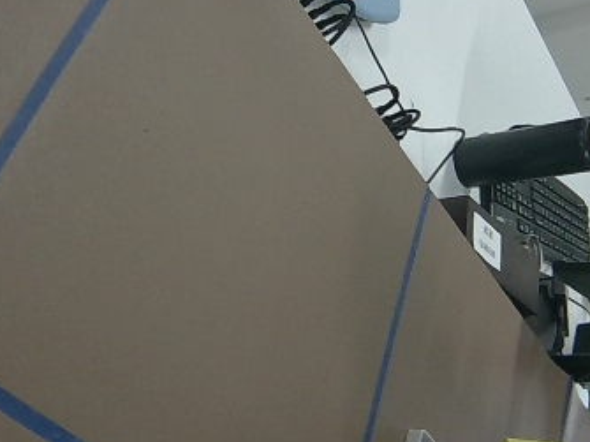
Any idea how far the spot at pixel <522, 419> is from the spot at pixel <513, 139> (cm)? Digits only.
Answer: 36.2
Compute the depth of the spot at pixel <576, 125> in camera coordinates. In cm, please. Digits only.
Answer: 103.8
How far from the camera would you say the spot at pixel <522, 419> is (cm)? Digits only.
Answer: 94.8
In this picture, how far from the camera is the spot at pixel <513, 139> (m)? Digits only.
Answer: 1.086
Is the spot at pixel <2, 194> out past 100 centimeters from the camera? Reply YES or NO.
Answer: NO
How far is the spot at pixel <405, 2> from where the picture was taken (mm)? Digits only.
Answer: 1061
